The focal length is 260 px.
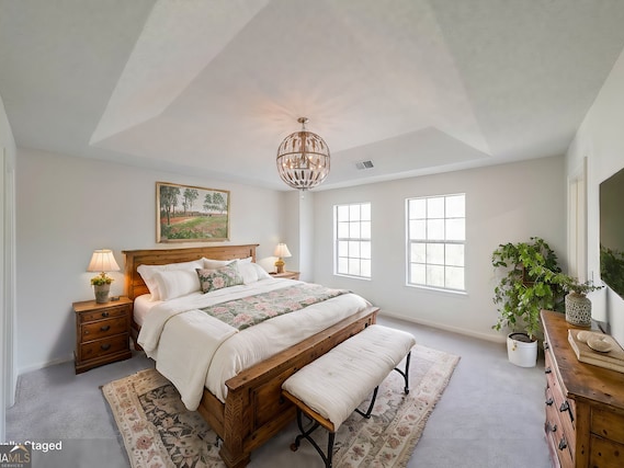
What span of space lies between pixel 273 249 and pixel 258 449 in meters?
3.69

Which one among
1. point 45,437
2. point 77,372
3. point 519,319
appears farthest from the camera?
point 519,319

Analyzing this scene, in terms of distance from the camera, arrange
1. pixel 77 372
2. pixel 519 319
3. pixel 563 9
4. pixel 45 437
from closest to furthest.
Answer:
pixel 563 9 → pixel 45 437 → pixel 77 372 → pixel 519 319

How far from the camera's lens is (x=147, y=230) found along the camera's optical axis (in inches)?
141

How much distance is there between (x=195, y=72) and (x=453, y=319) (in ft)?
14.0

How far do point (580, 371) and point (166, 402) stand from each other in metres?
2.84

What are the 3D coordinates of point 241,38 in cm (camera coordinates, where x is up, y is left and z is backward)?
(122, 44, -163)

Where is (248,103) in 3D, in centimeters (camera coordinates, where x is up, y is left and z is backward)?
(117, 57, -234)

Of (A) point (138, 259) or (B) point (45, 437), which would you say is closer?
(B) point (45, 437)

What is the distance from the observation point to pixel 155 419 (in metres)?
2.04

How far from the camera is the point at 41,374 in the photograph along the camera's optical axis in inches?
105

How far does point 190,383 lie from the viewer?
1.90 metres

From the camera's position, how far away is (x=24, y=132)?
2319 mm

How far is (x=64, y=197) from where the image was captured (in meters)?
2.95

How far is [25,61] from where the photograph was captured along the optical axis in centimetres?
140

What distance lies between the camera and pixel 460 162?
330 cm

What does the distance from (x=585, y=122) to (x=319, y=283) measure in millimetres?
4457

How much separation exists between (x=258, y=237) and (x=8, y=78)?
3678 millimetres

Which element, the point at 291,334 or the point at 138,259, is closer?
the point at 291,334

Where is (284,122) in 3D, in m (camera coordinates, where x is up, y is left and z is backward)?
(1.14, 0.28, -2.66)

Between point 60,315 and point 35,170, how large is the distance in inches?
63.1

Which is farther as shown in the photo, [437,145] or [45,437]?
[437,145]

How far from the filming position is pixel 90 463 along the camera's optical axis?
1682 mm
